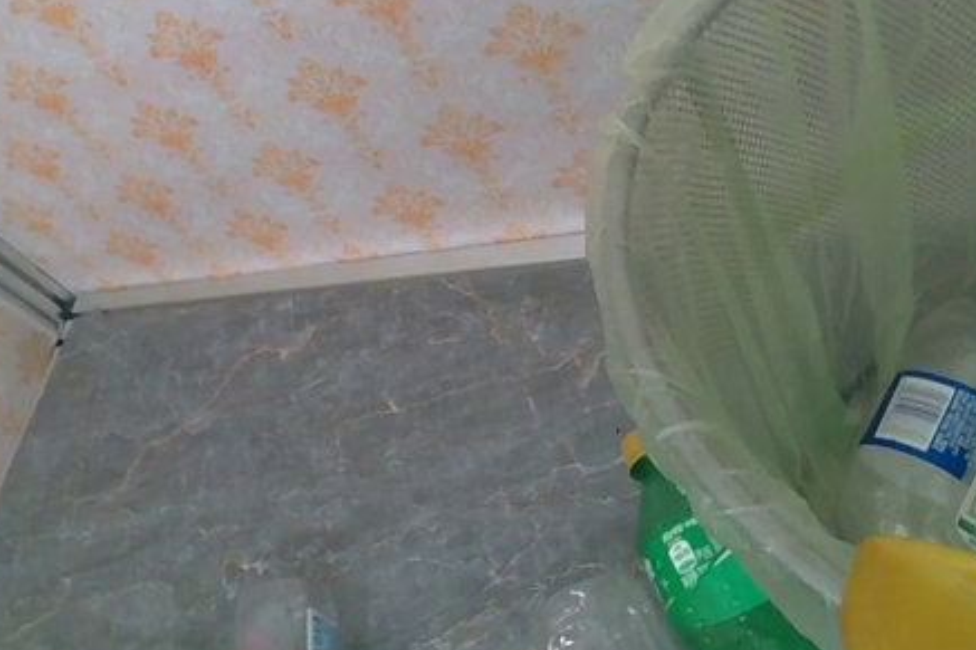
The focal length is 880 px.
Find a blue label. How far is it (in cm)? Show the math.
Location: (927, 418)
Endpoints: (914, 457), (944, 375)
Span in pixels = √((944 − 914)² + (457 − 375)²) = 87 px
Actual span ≈ 4.1 cm
Depth = focal length × actual span ÷ span in pixels = 880 × 4.1 ÷ 87 = 41.5 cm
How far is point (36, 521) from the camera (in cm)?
69.8
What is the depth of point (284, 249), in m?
0.74
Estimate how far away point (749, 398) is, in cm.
34.3
